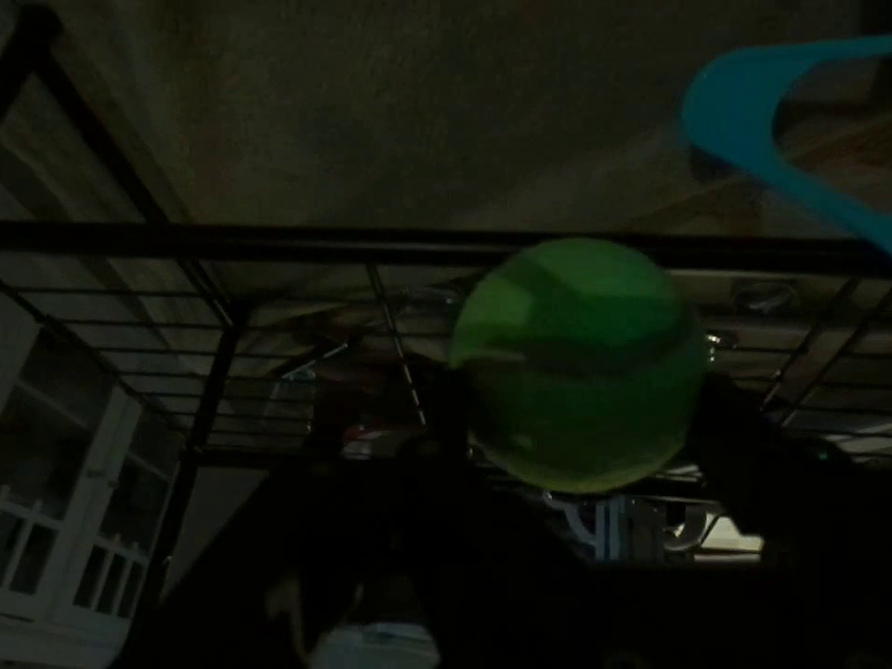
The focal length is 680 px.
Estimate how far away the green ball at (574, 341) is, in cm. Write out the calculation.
Actual size ≈ 6.2 cm
Edge pixels: (543, 243), (620, 485)
Size in the image = √((620 − 543)² + (485 − 243)²) = 254 px
Distance from the camera = focal length × actual size ÷ size in the image = 680 × 6.2 ÷ 254 = 16.6 cm
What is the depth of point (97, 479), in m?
2.423
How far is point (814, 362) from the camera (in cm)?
55.8
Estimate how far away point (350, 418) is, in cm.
73.0
